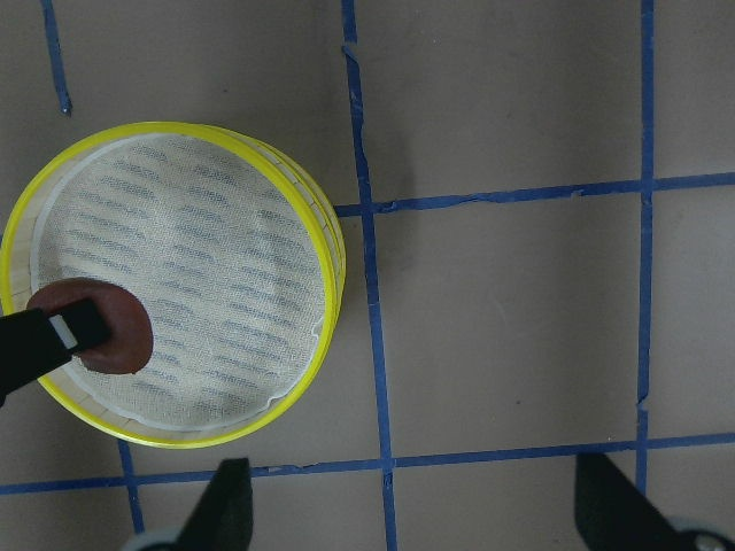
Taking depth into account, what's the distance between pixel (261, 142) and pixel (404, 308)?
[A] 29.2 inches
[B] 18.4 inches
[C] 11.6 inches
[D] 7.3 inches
D
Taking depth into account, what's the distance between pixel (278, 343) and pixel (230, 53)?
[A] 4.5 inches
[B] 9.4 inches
B
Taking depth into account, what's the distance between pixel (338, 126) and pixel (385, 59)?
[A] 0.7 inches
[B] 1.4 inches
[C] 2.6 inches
C
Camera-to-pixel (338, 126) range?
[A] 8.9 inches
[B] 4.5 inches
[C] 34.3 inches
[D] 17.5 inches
D
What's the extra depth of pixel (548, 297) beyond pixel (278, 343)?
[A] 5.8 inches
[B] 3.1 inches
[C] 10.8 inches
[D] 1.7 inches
B
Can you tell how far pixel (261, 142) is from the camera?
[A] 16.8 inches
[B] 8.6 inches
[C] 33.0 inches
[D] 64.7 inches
A
